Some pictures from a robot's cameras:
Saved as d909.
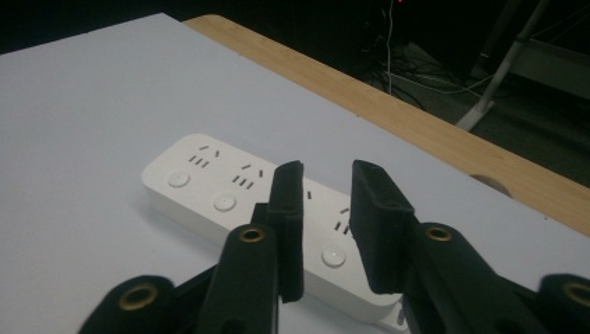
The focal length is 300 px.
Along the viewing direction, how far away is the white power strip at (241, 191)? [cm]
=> 21.7 centimeters
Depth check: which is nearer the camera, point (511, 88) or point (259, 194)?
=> Point (259, 194)
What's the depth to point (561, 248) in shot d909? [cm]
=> 23.7 centimeters
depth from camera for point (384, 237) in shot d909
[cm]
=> 7.6 centimeters
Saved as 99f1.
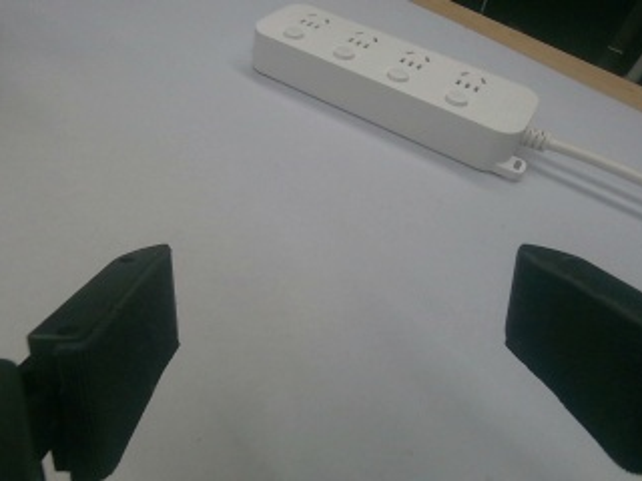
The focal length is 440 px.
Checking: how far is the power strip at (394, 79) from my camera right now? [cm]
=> 28.5 centimeters
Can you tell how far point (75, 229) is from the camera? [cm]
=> 20.9 centimeters
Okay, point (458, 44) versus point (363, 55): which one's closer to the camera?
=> Point (363, 55)
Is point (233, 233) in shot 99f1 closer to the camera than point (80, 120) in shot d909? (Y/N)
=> Y
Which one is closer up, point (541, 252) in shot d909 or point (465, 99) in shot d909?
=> Point (541, 252) in shot d909
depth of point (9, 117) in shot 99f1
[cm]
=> 25.6 centimeters
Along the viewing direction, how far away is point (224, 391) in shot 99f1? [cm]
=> 17.0 centimeters
